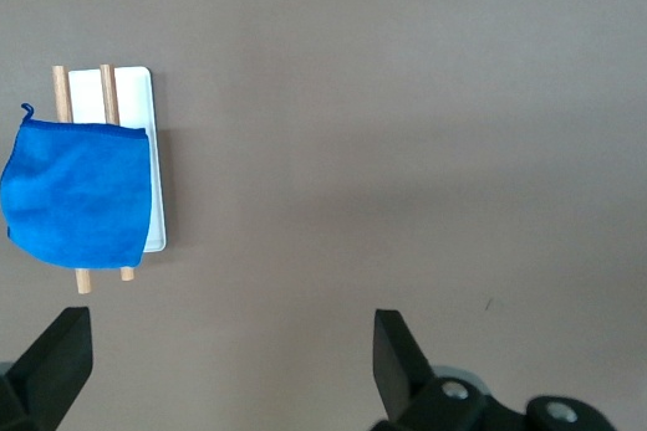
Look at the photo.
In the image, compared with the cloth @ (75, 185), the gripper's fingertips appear lower.
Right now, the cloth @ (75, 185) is 36.3 centimetres from the gripper tips.
